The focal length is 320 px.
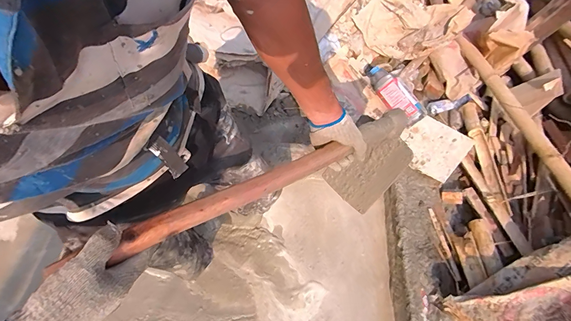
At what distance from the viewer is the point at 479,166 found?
1351 mm

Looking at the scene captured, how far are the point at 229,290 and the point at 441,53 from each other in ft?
4.646

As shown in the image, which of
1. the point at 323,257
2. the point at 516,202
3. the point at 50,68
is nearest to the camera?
the point at 50,68

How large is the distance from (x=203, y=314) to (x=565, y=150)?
143.2 centimetres

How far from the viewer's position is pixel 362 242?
3.661 ft

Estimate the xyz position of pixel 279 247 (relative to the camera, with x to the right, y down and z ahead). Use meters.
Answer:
(-0.019, 0.300, 1.107)

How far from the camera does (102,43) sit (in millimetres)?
203

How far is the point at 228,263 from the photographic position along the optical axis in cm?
109.5

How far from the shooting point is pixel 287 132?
154.9cm

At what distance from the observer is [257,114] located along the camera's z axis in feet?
5.038

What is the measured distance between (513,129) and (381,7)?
2.762ft

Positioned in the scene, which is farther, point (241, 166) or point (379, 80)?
point (379, 80)

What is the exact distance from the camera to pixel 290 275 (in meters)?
1.064

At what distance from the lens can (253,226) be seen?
1.142 m

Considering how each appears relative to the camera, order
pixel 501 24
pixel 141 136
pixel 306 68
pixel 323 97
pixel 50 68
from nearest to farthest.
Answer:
1. pixel 50 68
2. pixel 141 136
3. pixel 306 68
4. pixel 323 97
5. pixel 501 24

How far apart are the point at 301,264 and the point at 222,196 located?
2.244 feet

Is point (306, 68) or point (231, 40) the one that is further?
point (231, 40)

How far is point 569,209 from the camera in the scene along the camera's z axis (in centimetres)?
110.5

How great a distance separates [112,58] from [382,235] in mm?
1075

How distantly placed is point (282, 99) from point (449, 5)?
0.912 m

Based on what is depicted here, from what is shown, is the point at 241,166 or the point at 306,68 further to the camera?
the point at 241,166

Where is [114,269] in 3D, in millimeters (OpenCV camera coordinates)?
(-201, 128, 376)

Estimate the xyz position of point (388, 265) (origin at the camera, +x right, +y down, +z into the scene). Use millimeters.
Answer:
(347, 356, 1084)
